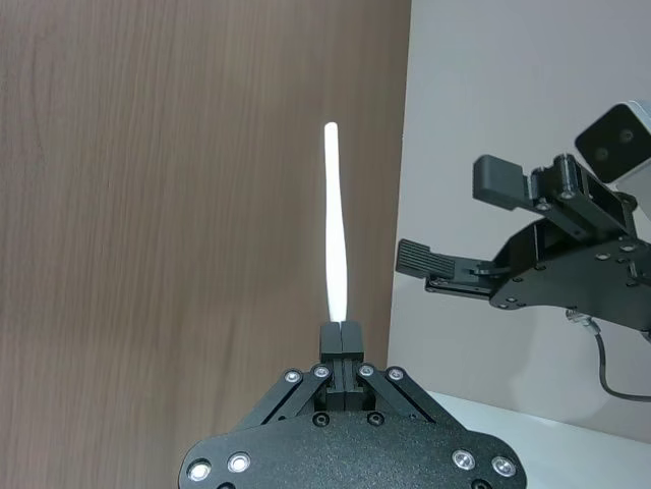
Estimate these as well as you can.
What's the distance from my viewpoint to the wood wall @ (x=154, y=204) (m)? Somewhere near 0.348 metres.
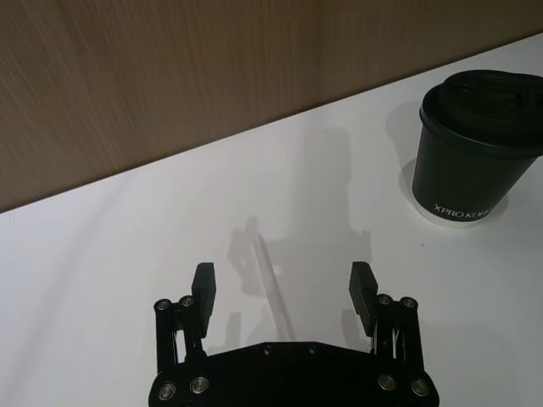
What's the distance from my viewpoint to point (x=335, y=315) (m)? Somewhere near 0.242 metres.
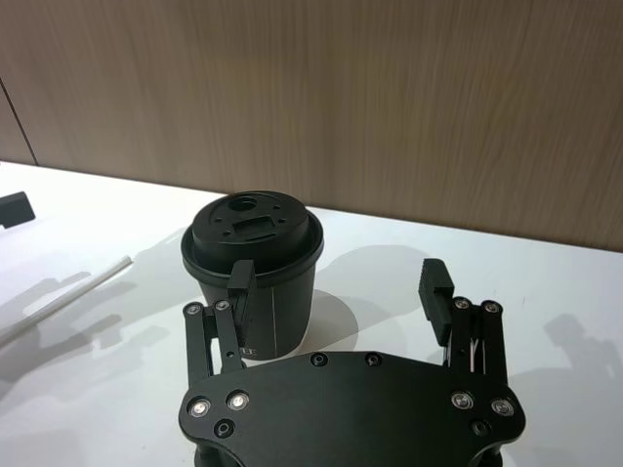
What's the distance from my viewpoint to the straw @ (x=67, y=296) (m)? Somewhere near 0.344 metres.
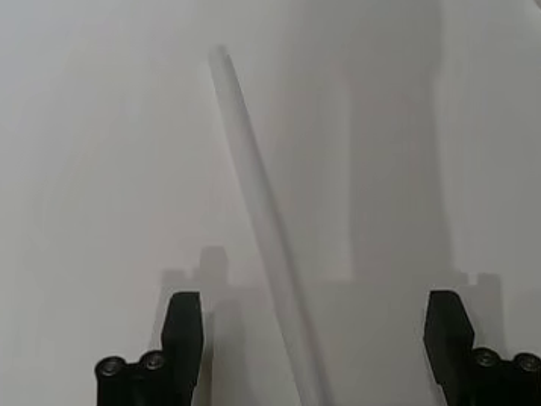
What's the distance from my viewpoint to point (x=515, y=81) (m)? Somewhere near 0.243 metres.
